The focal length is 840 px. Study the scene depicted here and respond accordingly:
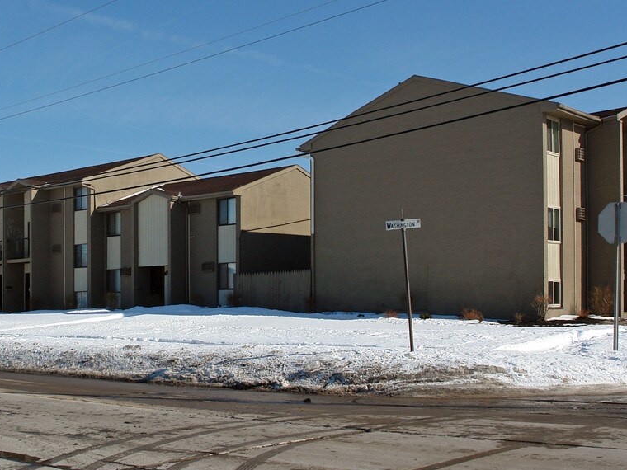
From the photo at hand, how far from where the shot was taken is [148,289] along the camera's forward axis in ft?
135

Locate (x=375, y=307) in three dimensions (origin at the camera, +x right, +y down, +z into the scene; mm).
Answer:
(2373, 2816, 32892)

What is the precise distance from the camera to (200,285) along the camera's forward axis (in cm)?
3950

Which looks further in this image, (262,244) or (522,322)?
(262,244)

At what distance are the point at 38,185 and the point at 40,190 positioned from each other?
0.85 metres

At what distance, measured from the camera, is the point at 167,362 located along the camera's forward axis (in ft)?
57.9

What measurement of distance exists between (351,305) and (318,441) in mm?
24732

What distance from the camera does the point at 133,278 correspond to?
4074 cm

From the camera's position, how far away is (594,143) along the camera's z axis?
3214cm

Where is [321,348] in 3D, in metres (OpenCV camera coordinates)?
(0.15, 2.37, 17.71)

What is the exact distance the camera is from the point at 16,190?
4533cm

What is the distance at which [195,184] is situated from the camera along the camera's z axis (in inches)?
1716

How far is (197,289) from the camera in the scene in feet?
130

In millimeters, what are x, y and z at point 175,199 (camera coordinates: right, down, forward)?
(-6524, -1695, 39330)

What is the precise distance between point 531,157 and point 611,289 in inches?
232

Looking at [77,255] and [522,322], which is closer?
[522,322]

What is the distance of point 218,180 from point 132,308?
8.24 m

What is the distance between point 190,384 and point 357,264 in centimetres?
1844

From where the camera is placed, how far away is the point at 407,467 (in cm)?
780

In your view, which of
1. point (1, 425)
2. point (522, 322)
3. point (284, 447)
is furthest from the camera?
point (522, 322)

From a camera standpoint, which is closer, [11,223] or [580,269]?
[580,269]

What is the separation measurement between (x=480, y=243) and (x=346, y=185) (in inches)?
253

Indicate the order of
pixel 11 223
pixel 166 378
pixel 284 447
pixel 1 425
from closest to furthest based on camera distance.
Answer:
pixel 284 447, pixel 1 425, pixel 166 378, pixel 11 223
